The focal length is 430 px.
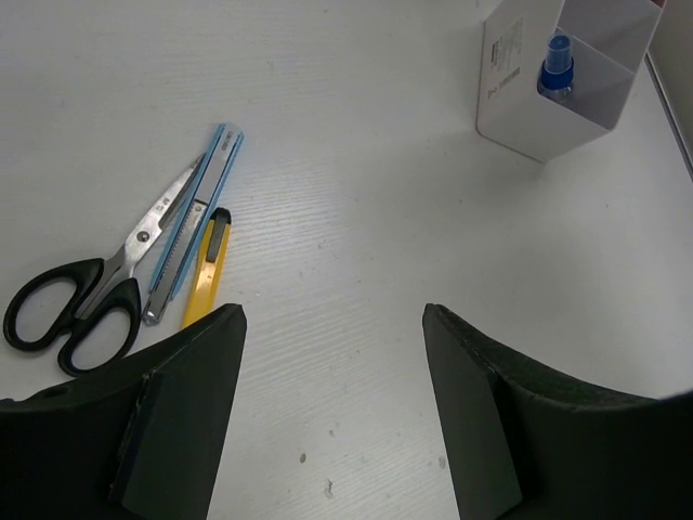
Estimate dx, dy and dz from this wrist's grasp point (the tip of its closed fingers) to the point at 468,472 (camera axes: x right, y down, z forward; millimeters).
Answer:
(33, 31, -54)

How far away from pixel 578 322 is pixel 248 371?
0.307 m

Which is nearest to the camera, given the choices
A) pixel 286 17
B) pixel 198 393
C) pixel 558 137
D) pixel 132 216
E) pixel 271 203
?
pixel 198 393

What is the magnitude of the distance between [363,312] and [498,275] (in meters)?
0.135

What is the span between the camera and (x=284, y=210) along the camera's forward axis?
302mm

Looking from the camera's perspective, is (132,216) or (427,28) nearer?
(132,216)

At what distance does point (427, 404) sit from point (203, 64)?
29.6 cm

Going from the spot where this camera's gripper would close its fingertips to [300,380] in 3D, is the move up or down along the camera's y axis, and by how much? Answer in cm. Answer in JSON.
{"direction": "down", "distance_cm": 6.0}

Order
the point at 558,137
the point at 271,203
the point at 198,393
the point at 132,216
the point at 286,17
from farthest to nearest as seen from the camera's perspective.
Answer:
the point at 558,137 → the point at 286,17 → the point at 271,203 → the point at 132,216 → the point at 198,393

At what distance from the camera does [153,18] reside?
29.1cm

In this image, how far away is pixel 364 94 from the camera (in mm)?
350

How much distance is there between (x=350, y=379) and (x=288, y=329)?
0.056m

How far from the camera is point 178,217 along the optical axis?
0.268 m

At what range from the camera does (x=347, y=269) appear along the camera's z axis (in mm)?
312

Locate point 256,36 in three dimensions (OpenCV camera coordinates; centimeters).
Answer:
(-7.1, -17.5, 32.1)

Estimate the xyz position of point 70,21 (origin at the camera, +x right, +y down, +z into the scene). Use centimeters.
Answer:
(-17.9, -15.7, 27.0)

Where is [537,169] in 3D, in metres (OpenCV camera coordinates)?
(0.186, -0.095, 0.416)

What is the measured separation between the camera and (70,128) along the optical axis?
25.7 cm

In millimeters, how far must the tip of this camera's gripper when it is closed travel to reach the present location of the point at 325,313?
150

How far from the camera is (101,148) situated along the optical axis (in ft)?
0.858

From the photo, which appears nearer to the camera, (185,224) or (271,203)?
(185,224)

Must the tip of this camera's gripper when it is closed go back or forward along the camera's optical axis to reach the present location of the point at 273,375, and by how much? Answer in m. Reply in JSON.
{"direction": "forward", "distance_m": 0.126}

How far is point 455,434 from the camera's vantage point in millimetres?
106

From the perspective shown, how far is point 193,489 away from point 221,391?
0.028m

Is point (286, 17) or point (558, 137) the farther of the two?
point (558, 137)

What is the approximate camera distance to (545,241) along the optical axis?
0.399 metres

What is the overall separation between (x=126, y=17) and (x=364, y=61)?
179 millimetres
